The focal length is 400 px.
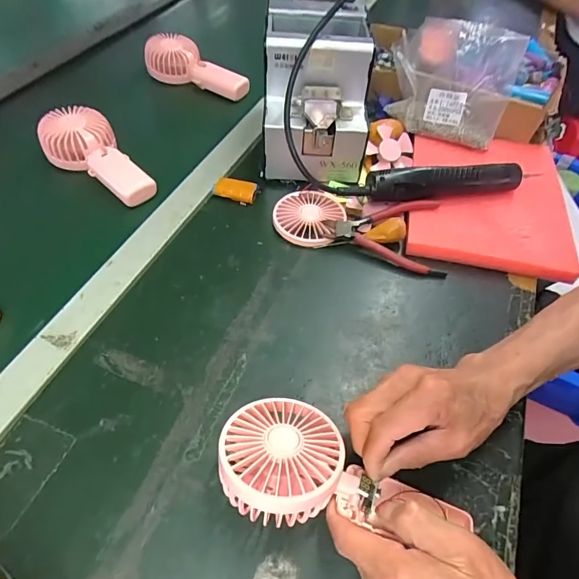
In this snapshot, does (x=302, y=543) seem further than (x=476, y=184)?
No

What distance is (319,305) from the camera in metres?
0.425

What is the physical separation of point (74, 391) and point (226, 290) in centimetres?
16.8

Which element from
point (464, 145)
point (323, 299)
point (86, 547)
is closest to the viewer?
point (86, 547)

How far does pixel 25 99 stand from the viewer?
0.672 meters

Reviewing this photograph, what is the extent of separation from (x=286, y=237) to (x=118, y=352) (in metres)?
0.219

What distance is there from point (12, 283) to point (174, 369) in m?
0.199

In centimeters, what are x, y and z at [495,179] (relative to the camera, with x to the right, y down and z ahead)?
(25.6, -13.5, 49.8)

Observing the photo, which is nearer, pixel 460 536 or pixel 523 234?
pixel 460 536

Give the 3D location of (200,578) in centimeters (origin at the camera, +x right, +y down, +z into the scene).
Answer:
(-6.2, 20.2, 27.6)

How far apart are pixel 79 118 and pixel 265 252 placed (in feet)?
1.000

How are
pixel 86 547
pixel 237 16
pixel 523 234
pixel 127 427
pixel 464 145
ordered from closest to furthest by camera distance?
pixel 86 547
pixel 127 427
pixel 523 234
pixel 464 145
pixel 237 16

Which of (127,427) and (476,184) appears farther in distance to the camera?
(476,184)

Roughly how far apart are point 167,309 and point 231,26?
97.6 centimetres

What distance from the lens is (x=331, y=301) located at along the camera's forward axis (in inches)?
16.86

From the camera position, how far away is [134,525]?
295mm

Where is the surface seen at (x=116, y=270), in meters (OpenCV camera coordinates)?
(-0.182, -0.020, 0.436)

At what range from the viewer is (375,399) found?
290 millimetres

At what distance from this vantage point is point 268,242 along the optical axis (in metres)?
0.477

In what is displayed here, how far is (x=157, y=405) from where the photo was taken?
351 mm

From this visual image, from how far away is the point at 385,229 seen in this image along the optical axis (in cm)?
46.3

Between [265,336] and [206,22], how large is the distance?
3.516 feet

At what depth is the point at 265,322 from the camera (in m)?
0.412
